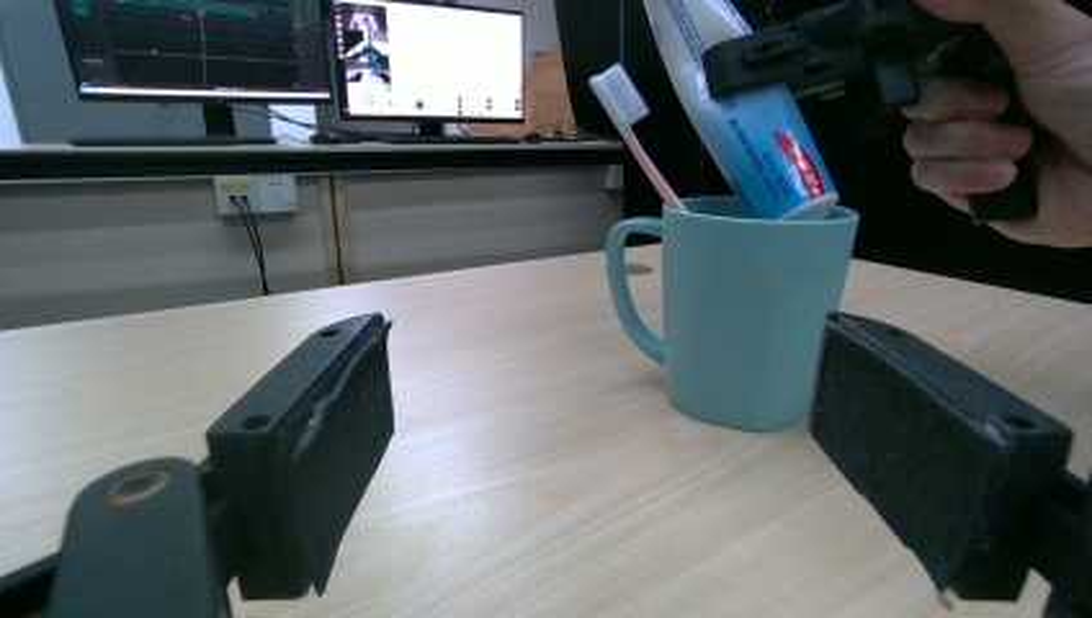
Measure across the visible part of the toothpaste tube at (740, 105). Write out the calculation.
Real size ≈ 4.1 cm
Edges: (697, 127), (782, 85)
Size in pixels = √((782 - 697)² + (127 - 85)²) = 95 px
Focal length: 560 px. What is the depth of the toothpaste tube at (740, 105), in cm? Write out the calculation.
Distance from the camera = focal length × real size / size in pixels = 560 × 4.1 / 95 = 24.2 cm
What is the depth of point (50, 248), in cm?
110.3
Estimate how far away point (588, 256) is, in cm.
61.8
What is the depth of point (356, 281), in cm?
149.4
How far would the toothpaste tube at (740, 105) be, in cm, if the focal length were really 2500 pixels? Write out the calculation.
Distance from the camera = focal length × real size / size in pixels = 2500 × 4.1 / 95 = 107.9 cm
